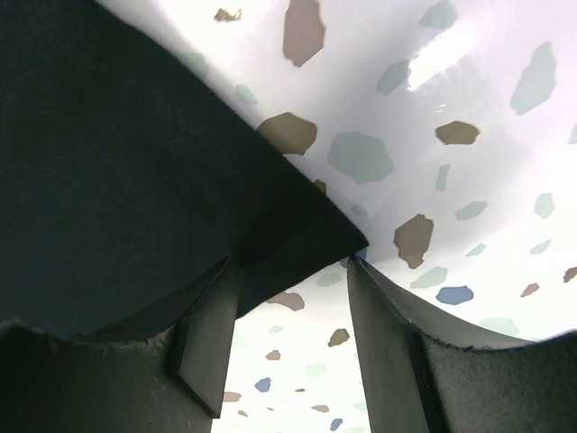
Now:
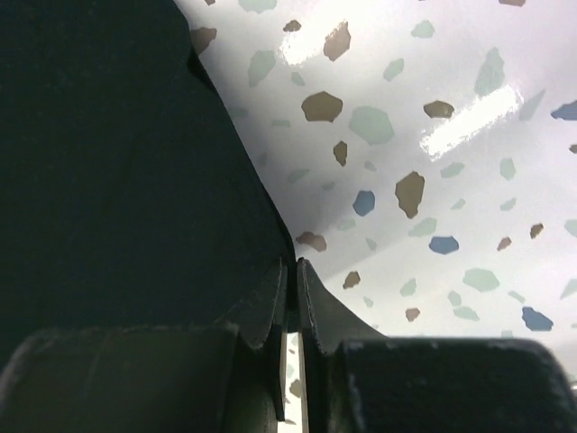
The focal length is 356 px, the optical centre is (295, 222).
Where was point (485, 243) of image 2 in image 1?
[506, 290]
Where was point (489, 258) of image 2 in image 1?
[509, 306]
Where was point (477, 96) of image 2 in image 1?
[513, 113]
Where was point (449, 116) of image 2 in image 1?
[471, 142]
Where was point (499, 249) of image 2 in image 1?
[522, 296]
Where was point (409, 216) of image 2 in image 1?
[412, 267]
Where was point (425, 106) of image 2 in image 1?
[439, 130]
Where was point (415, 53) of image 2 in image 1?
[425, 52]
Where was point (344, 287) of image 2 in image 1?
[330, 345]
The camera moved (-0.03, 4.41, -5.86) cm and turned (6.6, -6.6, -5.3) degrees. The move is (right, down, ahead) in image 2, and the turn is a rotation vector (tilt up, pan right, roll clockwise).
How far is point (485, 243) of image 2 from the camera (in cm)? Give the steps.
In image 1: (506, 290)
Lens distortion: small
With the camera's turn undone = (506, 290) rotated by (-6.6, 6.6, 5.3) degrees = (564, 365)
Parallax in y = 365 - 243 = 122 px
Pixels from centre = 365 - 222 = 143 px
Depth = (focal length · move down - pixels from centre · move ahead) / parallax = (356 · 4.41 - 143 · (-5.86)) / 122 = (1569.96 - (-837.98)) / 122 = 2407.94 / 122 = 19.7 cm
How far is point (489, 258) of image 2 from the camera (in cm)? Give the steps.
In image 1: (509, 306)
Lens distortion: small
With the camera's turn undone = (509, 306) rotated by (-6.6, 6.6, 5.3) degrees = (568, 384)
Parallax in y = 384 - 258 = 126 px
Pixels from centre = 384 - 222 = 162 px
Depth = (focal length · move down - pixels from centre · move ahead) / parallax = (356 · 4.41 - 162 · (-5.86)) / 126 = (1569.96 - (-949.32)) / 126 = 2519.28 / 126 = 20.0 cm
